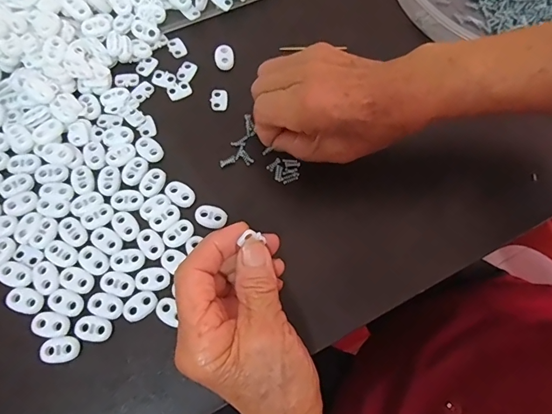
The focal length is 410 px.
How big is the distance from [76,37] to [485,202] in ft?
1.143

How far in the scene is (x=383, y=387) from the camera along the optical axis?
0.361 m

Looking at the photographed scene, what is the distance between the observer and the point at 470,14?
385 millimetres

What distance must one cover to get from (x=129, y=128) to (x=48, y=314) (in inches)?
5.61

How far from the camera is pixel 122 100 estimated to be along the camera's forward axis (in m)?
0.320

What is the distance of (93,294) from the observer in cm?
26.9

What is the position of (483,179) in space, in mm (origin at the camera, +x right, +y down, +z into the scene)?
(170, -23, 337)

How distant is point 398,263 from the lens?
0.958ft

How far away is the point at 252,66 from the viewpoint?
1.135ft

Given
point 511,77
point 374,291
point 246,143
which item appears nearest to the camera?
point 511,77

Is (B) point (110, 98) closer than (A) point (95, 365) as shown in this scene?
No

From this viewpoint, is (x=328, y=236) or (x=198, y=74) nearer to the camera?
(x=328, y=236)

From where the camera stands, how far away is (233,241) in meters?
0.235

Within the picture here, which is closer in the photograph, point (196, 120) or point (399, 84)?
point (399, 84)

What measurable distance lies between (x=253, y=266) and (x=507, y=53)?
19.7cm

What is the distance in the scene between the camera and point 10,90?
12.18 inches

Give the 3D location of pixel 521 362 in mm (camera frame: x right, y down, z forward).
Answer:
(165, 104, 277)

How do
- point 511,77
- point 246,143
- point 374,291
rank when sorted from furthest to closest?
point 246,143 → point 374,291 → point 511,77

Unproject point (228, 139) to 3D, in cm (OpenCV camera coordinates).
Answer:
(-3.7, -5.2, 31.9)

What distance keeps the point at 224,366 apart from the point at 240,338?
0.051 feet

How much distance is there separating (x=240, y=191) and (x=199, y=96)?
89mm

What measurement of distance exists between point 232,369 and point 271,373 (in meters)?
0.020

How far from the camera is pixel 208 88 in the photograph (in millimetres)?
335
